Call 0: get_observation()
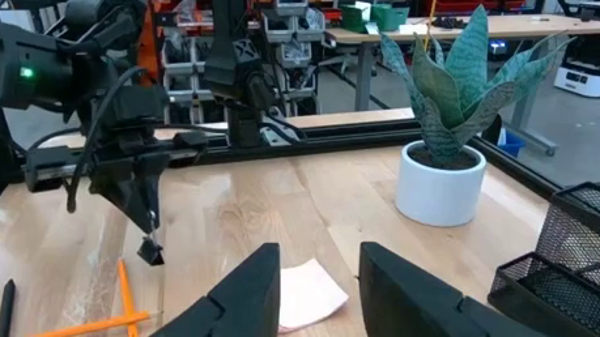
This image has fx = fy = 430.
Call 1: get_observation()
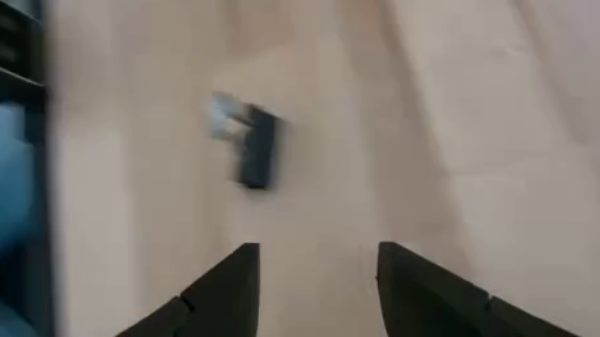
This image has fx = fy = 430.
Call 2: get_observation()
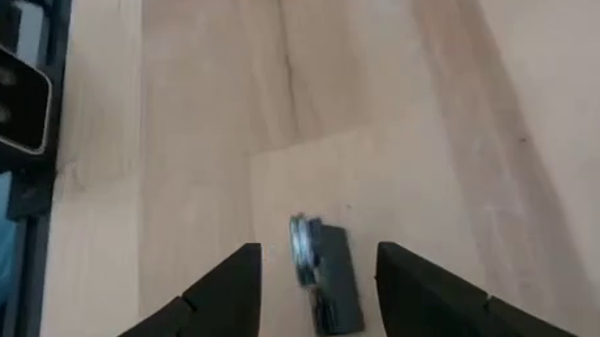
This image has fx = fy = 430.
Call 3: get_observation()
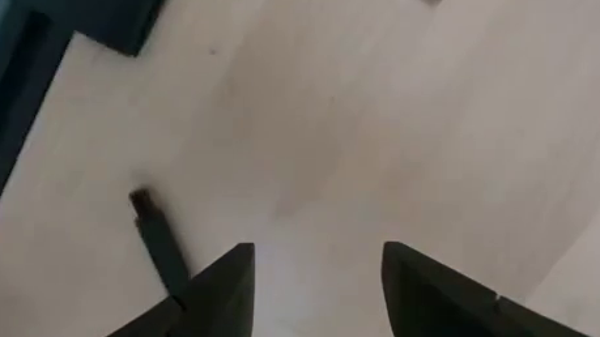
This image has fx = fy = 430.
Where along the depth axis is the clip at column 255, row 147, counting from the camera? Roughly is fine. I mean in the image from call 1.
About 178 mm.
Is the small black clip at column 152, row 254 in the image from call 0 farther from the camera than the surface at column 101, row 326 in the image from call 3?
Yes.
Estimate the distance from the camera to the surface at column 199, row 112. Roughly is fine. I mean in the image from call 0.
About 2195 mm.
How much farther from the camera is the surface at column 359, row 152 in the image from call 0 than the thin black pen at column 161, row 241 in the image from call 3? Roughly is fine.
558 mm.
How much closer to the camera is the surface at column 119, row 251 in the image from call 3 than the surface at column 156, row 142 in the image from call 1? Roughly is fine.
54 mm.
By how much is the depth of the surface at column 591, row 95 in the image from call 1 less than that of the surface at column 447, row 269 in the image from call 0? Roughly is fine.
280 mm.
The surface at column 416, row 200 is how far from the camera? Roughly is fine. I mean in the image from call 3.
About 155 mm.
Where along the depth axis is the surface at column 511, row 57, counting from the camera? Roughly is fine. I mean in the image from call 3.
About 145 mm.
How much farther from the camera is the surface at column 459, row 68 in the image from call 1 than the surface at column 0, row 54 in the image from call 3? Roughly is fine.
45 mm.
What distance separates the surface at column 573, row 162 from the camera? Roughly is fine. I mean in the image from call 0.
About 2678 mm.
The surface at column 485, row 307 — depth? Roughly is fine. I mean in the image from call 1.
About 70 mm.
